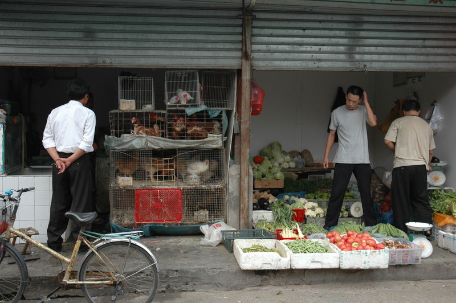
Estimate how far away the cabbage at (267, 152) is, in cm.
960.9
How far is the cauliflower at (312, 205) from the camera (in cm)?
776.6
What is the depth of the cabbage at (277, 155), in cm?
944.5
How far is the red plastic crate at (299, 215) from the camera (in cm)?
748.8
